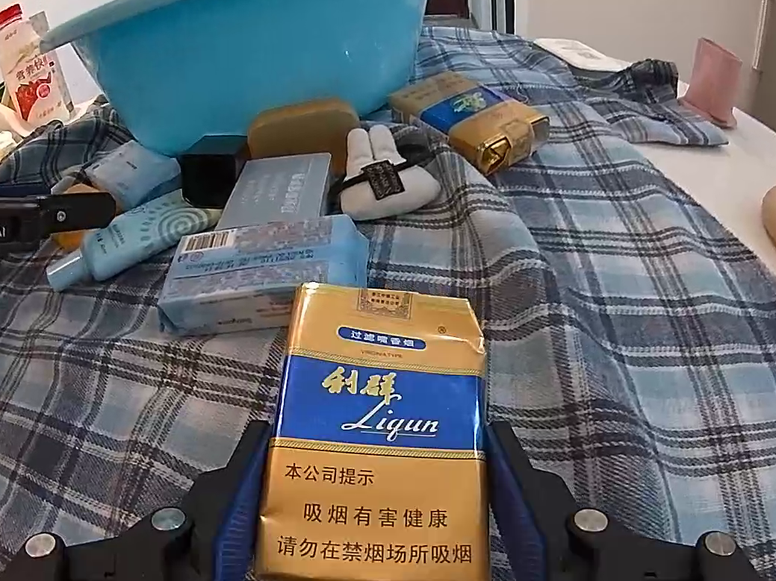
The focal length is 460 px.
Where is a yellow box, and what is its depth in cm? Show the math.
Position in the image: (376, 469)
Endpoints: (275, 432), (481, 452)
Apparent span = √((481 − 275)² + (452 − 432)²) = 207 px
Actual span ≈ 5.0 cm
Depth = focal length × actual span / apparent span = 460 × 5.0 / 207 = 11.1 cm
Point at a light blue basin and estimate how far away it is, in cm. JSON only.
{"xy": [190, 55], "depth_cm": 19.2}
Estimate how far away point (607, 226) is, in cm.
19.4
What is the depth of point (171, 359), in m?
0.164
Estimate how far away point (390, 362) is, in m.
0.122
